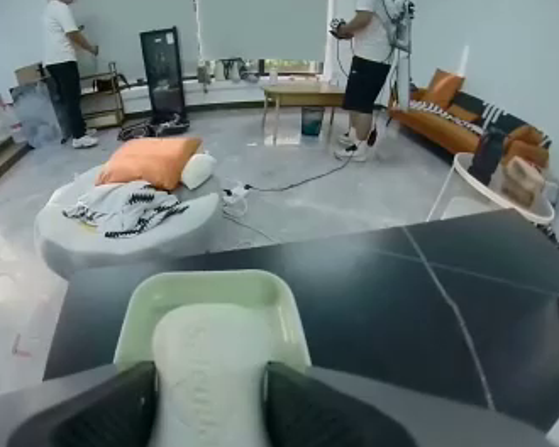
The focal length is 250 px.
1. How far into the scene is the point at (353, 114), counting from the camera? Tell me briefly.
Somewhere near 2.05 meters.
2. How far into the scene is the point at (234, 77), counting from the camera? Tell me briefly.
Somewhere near 2.92 meters.
3. How far into the scene is the point at (33, 95), counting from the camera? Tell me briefly.
Somewhere near 1.77 meters.
4. How far into the scene is the point at (53, 320), counting from the camera? Tell me briefly.
Somewhere near 0.72 meters.
5. How far into the scene is the point at (297, 249), counting from the camera? Tell me briefly.
Somewhere near 0.18 meters.
